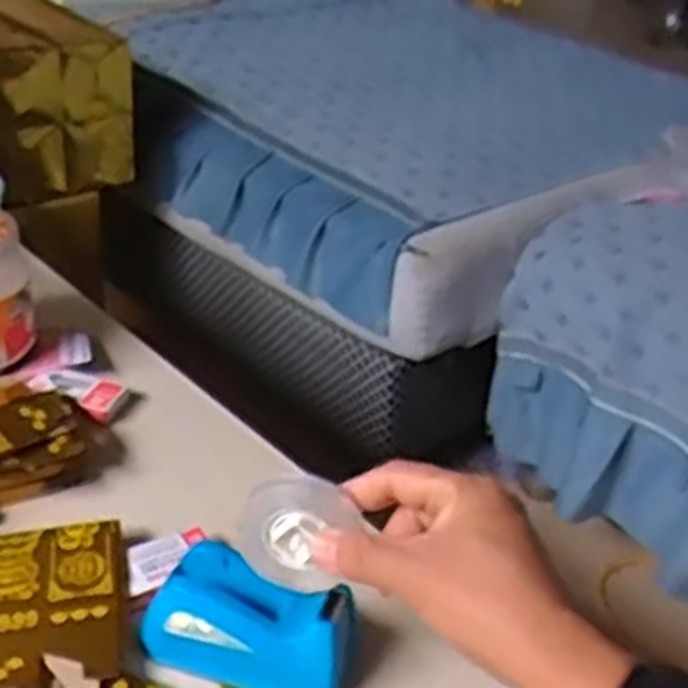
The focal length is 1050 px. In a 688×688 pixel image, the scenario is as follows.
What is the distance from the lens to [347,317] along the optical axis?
1312mm

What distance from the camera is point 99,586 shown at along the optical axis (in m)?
0.60

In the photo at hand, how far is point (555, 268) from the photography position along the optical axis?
1253 mm

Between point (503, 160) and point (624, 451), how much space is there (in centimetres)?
42.6

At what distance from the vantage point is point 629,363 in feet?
3.94

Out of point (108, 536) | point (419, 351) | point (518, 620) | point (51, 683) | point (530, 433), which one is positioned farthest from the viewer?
point (530, 433)

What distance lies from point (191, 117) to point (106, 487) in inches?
36.14

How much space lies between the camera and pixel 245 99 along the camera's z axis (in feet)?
4.96

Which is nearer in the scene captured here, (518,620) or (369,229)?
(518,620)

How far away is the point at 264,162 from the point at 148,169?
0.19 meters

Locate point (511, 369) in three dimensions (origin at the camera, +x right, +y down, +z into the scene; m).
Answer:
(0.216, 0.032, 1.349)

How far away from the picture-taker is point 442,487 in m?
0.48

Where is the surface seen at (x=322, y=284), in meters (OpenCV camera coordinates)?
(-0.027, -0.075, 1.323)

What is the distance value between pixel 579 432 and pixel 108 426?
0.71 metres

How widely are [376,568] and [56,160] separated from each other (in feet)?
3.49

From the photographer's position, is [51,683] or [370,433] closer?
[51,683]

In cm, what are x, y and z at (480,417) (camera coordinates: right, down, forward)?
(19.0, 10.2, 145.3)

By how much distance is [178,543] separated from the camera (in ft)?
2.12

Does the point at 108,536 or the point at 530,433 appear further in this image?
the point at 530,433

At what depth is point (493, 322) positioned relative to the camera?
1320mm

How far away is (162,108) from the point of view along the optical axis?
1.55 meters

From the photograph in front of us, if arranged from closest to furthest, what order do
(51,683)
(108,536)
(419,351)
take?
(51,683) → (108,536) → (419,351)

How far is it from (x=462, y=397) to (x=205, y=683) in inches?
35.22
